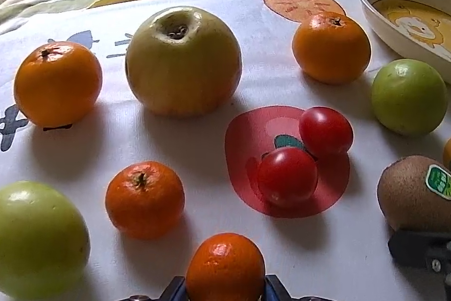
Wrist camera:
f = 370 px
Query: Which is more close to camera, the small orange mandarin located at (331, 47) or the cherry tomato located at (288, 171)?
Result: Looks like the cherry tomato.
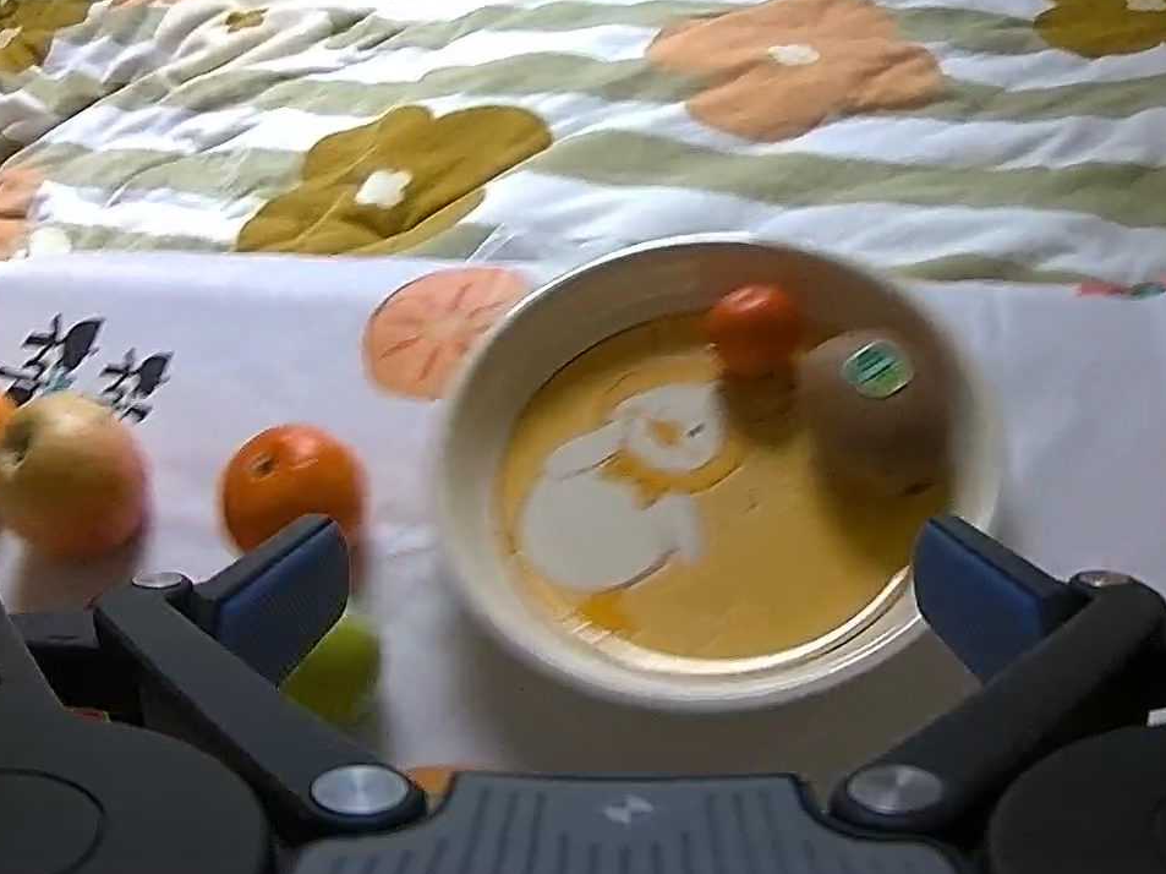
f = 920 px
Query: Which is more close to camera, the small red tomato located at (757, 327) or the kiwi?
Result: Looks like the kiwi.
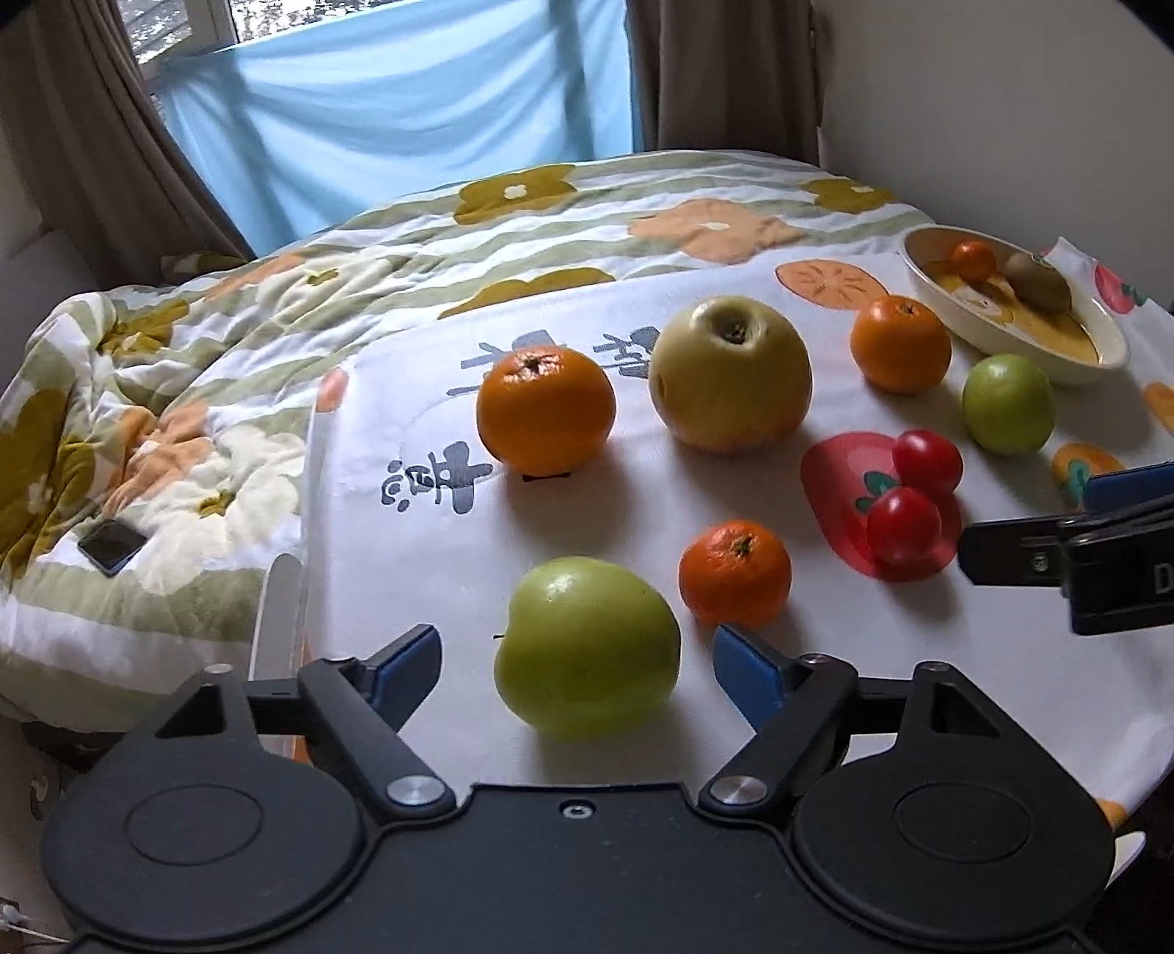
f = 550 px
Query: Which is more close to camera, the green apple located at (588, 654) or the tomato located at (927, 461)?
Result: Looks like the green apple.
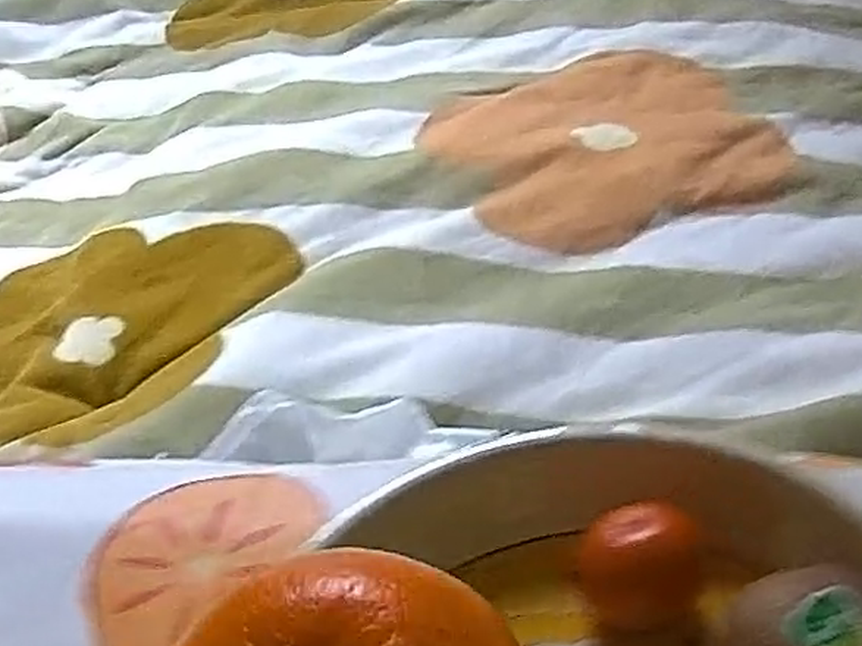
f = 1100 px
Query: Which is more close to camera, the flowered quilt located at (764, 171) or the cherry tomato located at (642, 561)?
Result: Looks like the cherry tomato.
